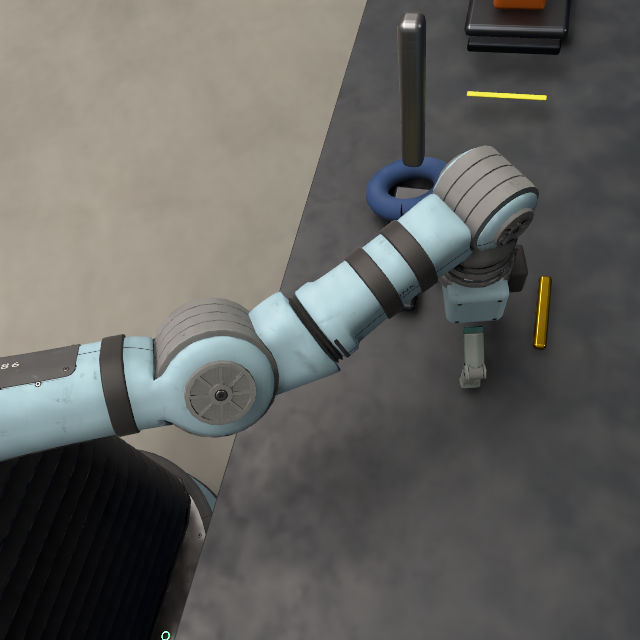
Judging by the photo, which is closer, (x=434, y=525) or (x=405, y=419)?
(x=434, y=525)

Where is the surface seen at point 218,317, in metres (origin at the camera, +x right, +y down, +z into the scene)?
(-0.072, -0.002, 0.434)

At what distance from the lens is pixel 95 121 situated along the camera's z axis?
219.4cm

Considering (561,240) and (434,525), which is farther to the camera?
(561,240)

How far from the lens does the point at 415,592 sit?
561 mm

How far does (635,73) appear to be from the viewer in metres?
0.810

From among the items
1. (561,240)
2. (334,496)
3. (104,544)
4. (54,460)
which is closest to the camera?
(334,496)

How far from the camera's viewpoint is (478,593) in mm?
553

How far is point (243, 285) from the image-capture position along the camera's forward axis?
1777 millimetres

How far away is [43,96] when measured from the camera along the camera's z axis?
2.299 metres

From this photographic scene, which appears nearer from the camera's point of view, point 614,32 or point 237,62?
point 614,32

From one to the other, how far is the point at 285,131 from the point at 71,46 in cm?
104.8

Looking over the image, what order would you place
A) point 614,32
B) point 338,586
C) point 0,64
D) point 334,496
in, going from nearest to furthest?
point 338,586 < point 334,496 < point 614,32 < point 0,64

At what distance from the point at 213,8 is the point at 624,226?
216.6 cm

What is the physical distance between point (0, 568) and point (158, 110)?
70.53 inches

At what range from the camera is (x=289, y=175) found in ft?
6.383

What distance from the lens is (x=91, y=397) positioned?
1.335 ft

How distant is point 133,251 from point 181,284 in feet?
0.707

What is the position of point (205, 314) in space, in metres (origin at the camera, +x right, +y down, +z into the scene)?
(-0.082, -0.004, 0.439)

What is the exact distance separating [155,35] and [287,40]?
53.9 centimetres

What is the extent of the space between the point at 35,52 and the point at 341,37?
1229mm

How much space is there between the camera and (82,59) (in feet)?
7.769

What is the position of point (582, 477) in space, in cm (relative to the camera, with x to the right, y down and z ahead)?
(25.2, 15.1, 58.6)
